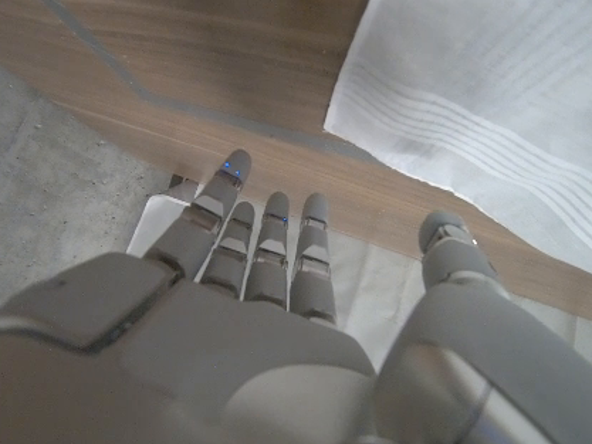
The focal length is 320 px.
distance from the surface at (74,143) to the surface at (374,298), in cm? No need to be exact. It's about 45 cm.
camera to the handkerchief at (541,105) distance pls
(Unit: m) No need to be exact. Estimated at 0.12 m.
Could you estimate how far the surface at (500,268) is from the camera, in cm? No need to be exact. About 32 cm.
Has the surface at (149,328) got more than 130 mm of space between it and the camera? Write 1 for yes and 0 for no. 0
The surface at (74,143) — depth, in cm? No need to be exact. Approximately 43 cm.
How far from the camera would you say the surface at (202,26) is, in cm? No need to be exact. Approximately 15 cm.
